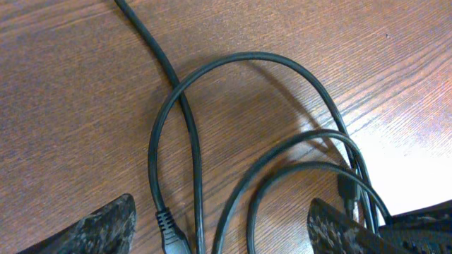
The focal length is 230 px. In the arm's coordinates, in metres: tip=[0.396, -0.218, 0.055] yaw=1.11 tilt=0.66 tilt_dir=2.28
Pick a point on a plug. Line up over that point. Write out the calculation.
Plug: pixel (174, 242)
Going straight down, the gripper lands at: (197, 190)
Offset right in the image ≈ -0.014 m
Offset up in the image ≈ -0.031 m
Image right, in the arm's axes = (cos(yaw), sin(yaw)) = (cos(1.11), sin(1.11)) = (0.445, 0.896)
Image up, in the arm's axes = (-sin(yaw), cos(yaw)) = (-0.896, 0.445)
Move = offset right × image right + offset up × image up = -0.014 × (0.445, 0.896) + (-0.031) × (-0.896, 0.445) = (0.022, -0.026) m
Target = tip + move = (0.396, -0.218) + (0.022, -0.026) = (0.418, -0.244) m
Distance to move = √(0.022² + (-0.026)²) = 0.034 m
Lined up before moving (within 0.02 m)? 0.034 ≥ 0.02, so no
